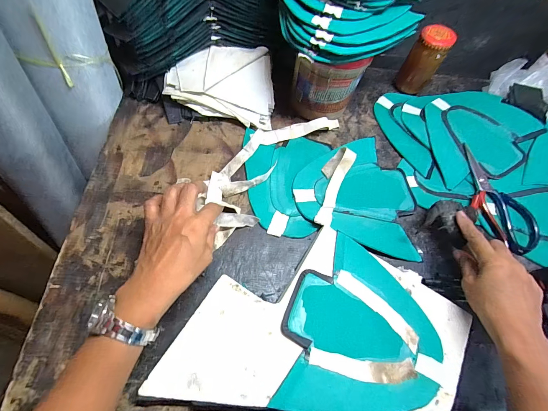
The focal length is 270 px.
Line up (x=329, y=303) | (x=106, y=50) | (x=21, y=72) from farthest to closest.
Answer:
(x=106, y=50) → (x=21, y=72) → (x=329, y=303)

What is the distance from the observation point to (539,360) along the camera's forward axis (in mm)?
272

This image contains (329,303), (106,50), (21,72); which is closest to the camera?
(329,303)

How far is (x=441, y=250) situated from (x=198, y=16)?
1.708 ft

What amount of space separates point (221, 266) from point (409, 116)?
0.44 m

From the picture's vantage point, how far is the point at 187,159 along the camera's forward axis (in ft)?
1.43

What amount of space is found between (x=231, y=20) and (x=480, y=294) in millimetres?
529

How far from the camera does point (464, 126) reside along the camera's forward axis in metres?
0.50

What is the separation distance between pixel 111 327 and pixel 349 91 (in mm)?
452

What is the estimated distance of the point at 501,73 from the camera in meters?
0.57

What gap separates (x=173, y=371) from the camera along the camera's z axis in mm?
288

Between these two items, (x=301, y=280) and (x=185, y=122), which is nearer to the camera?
(x=301, y=280)

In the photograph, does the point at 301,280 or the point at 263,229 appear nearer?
the point at 301,280

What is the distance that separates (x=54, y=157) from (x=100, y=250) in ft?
0.71

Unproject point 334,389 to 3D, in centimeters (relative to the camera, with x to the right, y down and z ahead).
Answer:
(6.6, 19.8, 29.2)

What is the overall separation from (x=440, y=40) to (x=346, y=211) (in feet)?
1.15

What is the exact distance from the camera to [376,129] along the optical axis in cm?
51.4

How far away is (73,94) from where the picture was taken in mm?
412

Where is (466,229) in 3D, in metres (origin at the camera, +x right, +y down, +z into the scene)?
(0.256, 0.031, 0.360)

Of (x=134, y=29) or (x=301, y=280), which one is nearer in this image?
(x=301, y=280)

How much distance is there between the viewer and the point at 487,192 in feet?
1.48

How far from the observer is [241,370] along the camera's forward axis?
0.971 feet

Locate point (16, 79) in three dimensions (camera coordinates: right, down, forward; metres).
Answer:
(-0.352, -0.172, 0.371)
